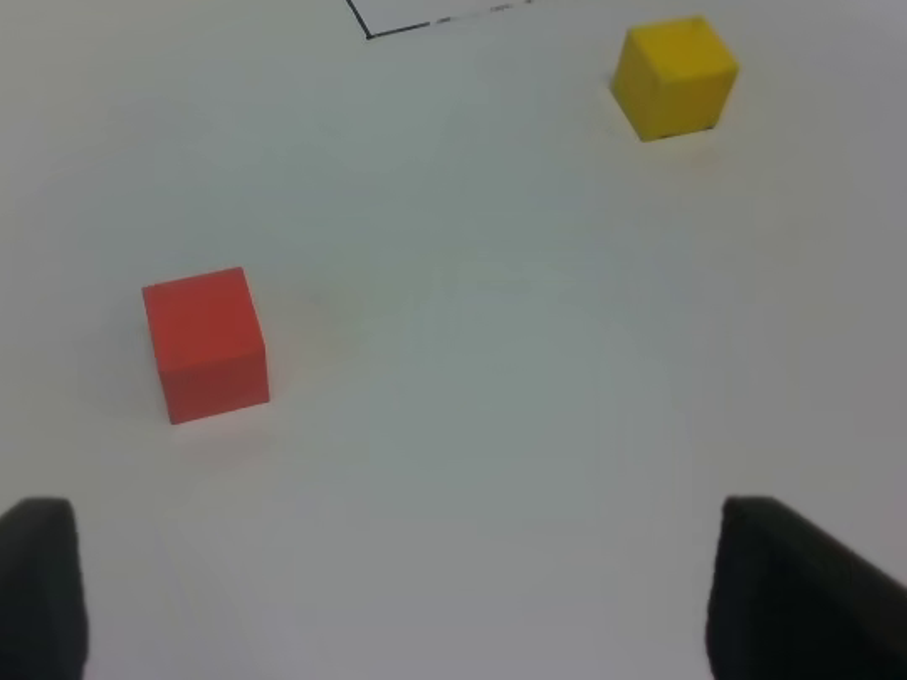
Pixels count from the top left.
- If the camera photo were rotated 360 degrees, which side of the red block near (204, 319) would the yellow cube near (677, 71) appear on: left or right?
- right
- Pushing the red block near (204, 319) in a straight line until it touches the yellow cube near (677, 71): which way does the red block near (204, 319) travel in the camera's view, right or left?
- right
- In a top-to-bottom list of what's in the photo, would the yellow cube near (677, 71) be placed ahead of the red block near (204, 319)?
- yes
- If pixel rows were numbered from the bottom of the photo upward, which of the yellow cube near (677, 71) or the red block near (204, 319) would sit on a higher-numbered row?
- the yellow cube
